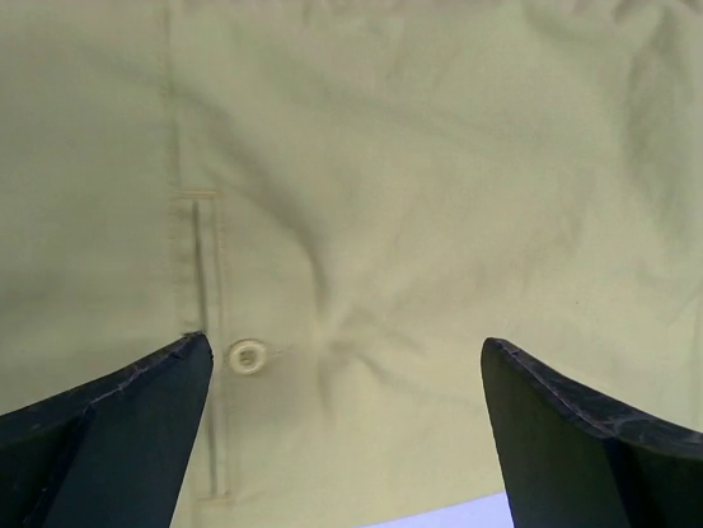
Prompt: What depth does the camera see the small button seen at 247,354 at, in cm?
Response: The distance between the lens and the small button seen at 247,354 is 21.5 cm.

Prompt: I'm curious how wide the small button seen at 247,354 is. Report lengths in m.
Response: The span of the small button seen at 247,354 from edge to edge is 0.016 m.

